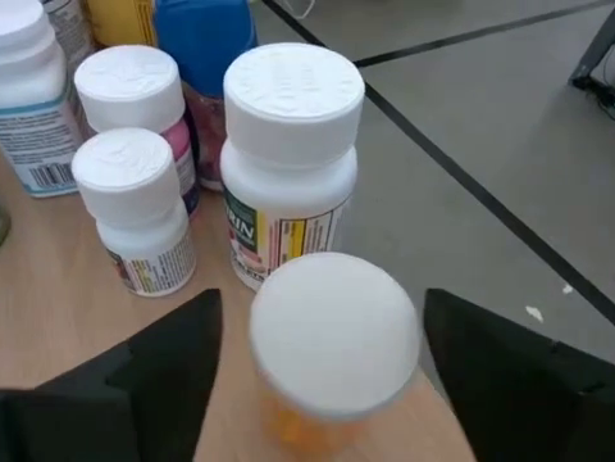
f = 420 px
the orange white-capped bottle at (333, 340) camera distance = 10.5 centimetres
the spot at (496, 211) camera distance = 158.9 centimetres
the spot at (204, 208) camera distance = 20.9 centimetres
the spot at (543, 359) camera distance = 6.9 centimetres
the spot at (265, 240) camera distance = 15.2 centimetres
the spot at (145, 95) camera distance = 14.6 centimetres
